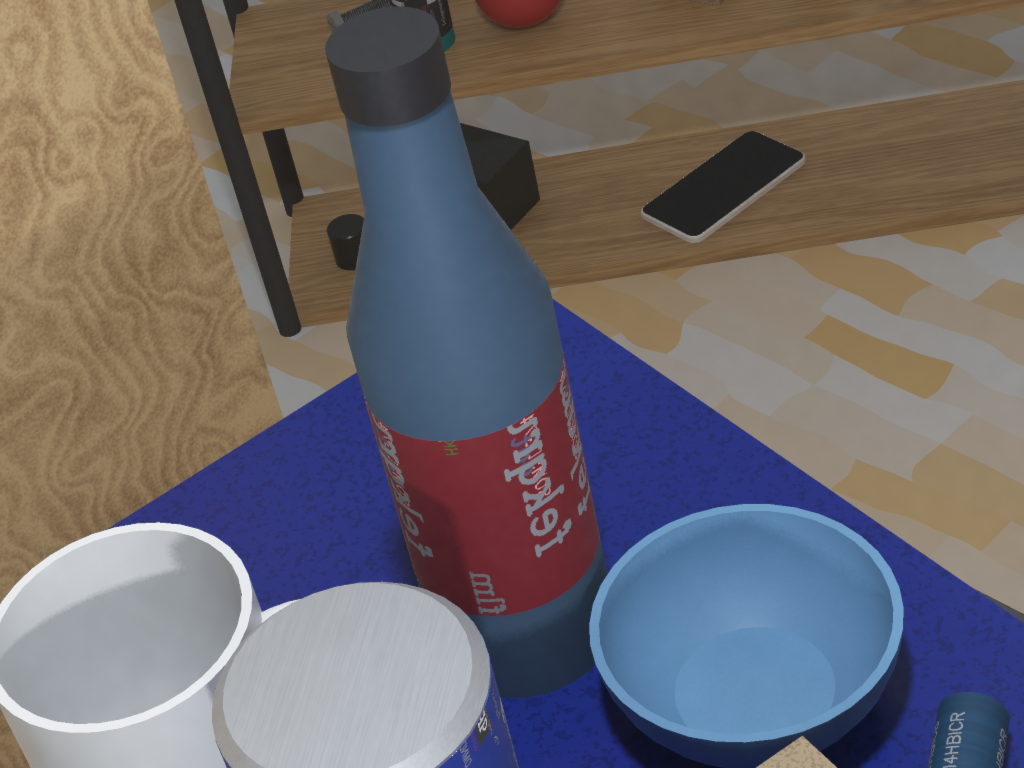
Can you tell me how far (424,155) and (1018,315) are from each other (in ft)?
4.49

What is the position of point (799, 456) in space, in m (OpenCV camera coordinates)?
(0.239, 0.060, 1.760)

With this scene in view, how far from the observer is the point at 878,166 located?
200.5cm

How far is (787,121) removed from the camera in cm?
208.1

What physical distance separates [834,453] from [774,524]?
110.1 centimetres

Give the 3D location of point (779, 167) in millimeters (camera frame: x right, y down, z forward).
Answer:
(254, -206, 2015)

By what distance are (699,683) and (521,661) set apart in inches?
2.21

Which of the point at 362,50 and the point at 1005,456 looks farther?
the point at 1005,456

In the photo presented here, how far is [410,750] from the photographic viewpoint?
52.8 centimetres

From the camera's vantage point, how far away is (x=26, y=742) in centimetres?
60.0

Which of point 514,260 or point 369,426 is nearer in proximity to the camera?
point 514,260

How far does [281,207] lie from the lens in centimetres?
214.2

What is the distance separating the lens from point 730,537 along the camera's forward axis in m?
0.68

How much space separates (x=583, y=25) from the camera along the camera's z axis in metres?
1.86

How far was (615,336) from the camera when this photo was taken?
6.269 feet

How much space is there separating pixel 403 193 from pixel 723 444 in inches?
8.84

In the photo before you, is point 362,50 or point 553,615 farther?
point 553,615
